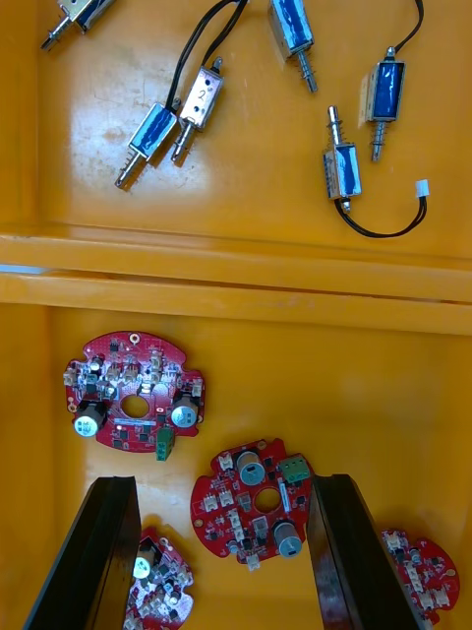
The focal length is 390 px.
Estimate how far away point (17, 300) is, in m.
0.185
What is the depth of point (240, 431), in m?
0.266
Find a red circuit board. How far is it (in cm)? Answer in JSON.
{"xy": [432, 581], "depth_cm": 27.0}
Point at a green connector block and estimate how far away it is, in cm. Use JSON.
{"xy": [292, 469], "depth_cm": 25.9}
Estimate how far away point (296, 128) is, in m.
0.231
